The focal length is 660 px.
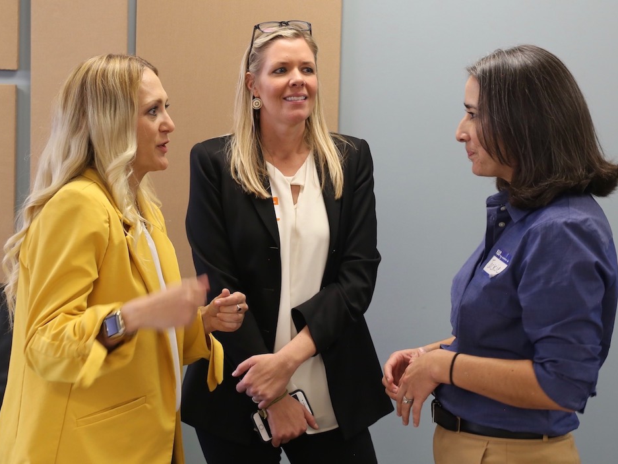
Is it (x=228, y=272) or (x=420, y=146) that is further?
(x=420, y=146)

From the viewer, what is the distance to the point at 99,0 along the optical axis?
9.21ft

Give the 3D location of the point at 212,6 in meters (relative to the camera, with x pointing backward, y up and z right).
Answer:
(-2.83, 0.96, -0.41)

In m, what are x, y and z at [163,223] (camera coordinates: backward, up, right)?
(-1.97, 0.03, -0.43)

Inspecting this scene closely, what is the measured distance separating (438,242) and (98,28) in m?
1.72

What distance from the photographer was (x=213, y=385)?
75.5 inches

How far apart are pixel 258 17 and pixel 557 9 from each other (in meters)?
1.25

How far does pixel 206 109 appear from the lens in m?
2.88

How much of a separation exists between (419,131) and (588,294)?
1611 millimetres

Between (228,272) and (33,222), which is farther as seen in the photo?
(228,272)

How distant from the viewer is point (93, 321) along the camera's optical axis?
1.42 meters

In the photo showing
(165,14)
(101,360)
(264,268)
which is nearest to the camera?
(101,360)

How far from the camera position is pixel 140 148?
1.75 metres

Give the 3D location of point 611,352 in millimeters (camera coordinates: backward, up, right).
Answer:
(-2791, -509, 1283)

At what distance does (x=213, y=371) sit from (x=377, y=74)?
5.08 feet

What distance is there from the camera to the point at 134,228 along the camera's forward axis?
1.61 meters

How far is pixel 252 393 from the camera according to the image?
192 centimetres

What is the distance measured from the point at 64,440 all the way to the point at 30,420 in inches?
3.4

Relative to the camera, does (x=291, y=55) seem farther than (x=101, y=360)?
Yes

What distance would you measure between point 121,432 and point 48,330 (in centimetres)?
31

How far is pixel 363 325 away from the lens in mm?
2145

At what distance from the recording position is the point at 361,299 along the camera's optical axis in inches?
81.1

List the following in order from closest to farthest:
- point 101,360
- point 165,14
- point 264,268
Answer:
point 101,360
point 264,268
point 165,14
